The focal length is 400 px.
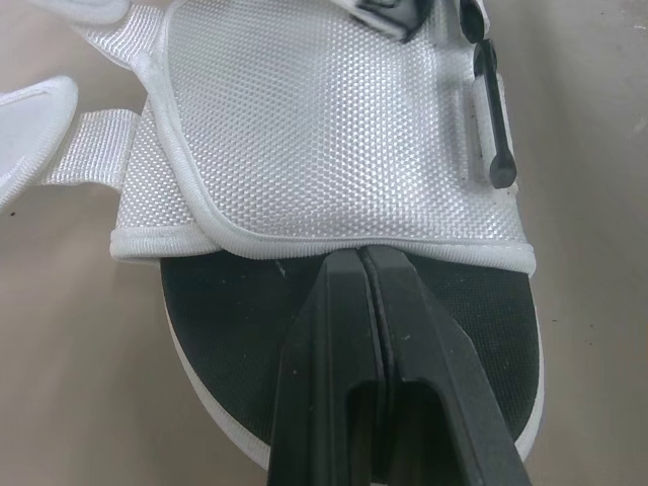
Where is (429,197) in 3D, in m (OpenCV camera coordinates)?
(0.025, -0.011, 0.097)

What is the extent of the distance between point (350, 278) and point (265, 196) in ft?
0.116

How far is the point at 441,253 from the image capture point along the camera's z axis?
9.5 cm

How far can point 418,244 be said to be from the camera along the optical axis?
9.4 cm

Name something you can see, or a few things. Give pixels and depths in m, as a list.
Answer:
- black footbed (234, 334): 0.096 m

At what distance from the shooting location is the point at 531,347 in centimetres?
9.5

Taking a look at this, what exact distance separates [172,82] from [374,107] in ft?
0.201

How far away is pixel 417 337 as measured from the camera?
0.061 m

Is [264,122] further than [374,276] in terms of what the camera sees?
Yes

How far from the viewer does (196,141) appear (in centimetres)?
10.8

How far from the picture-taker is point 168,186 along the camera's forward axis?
11.0cm

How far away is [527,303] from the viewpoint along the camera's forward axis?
9.8 centimetres

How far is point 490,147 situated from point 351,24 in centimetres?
5.2

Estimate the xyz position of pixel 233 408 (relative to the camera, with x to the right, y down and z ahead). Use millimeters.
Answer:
(-21, 37, 88)

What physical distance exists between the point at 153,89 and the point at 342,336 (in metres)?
0.099

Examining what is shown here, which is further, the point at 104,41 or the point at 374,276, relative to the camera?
the point at 104,41

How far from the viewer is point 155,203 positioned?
0.358 ft
